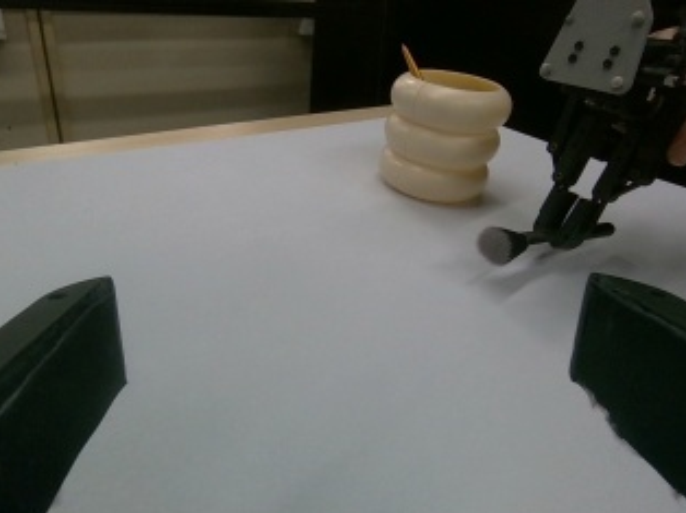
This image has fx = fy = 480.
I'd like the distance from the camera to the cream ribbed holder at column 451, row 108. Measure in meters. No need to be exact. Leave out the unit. 0.38
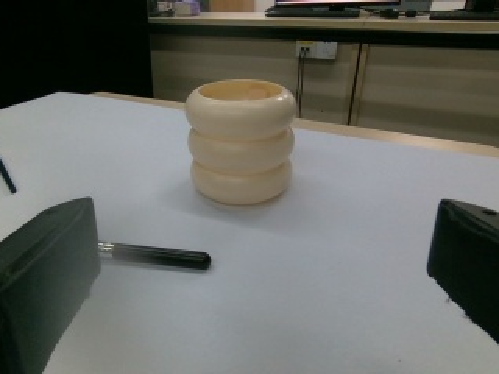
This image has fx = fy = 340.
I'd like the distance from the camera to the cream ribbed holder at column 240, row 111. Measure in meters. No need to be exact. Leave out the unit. 0.27
